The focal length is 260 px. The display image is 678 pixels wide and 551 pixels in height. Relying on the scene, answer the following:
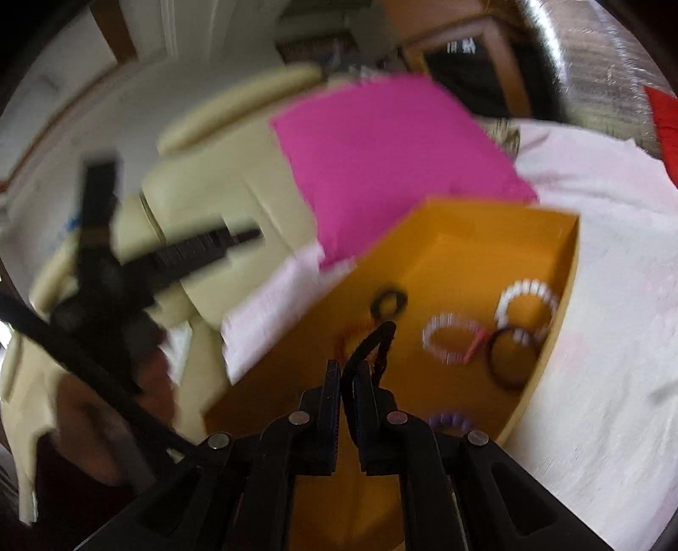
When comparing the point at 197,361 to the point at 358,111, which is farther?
the point at 197,361

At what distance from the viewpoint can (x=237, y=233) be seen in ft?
0.610

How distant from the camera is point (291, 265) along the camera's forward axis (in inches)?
17.79

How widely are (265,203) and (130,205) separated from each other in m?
0.558

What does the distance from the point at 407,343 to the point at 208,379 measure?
13.34 inches

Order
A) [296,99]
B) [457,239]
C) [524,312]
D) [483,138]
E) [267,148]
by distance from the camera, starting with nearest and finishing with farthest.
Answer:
[524,312] → [457,239] → [483,138] → [267,148] → [296,99]

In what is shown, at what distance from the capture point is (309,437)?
75 millimetres

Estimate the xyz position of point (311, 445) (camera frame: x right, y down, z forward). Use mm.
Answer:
(-10, 46, 72)

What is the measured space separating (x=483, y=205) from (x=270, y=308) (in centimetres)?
34.8

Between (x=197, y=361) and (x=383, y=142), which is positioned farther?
(x=197, y=361)

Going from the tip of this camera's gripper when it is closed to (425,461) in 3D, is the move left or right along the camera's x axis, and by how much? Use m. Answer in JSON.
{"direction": "right", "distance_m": 0.020}

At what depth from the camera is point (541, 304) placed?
18.8cm

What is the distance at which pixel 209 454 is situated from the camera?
0.186 feet

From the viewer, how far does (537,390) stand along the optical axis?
0.146 metres

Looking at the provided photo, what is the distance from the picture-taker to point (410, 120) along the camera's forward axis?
349mm

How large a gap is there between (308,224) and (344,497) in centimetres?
43.2

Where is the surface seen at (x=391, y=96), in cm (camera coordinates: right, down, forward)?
(8.8, -37.1, 36.5)

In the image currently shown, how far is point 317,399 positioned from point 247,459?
38 millimetres

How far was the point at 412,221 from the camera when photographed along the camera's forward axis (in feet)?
1.000

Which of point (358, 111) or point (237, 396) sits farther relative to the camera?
point (358, 111)

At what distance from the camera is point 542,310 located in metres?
0.183

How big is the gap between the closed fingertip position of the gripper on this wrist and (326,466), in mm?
66

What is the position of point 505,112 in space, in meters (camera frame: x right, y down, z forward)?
(0.516, -0.593, 0.547)

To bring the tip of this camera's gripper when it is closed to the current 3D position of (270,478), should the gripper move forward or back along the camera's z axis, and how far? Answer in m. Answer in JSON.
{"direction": "back", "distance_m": 0.079}

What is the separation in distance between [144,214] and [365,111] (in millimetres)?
703

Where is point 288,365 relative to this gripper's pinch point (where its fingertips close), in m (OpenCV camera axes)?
(-0.057, 0.031, 0.125)

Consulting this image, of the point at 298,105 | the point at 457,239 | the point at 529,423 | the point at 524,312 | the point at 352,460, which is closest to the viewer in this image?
the point at 529,423
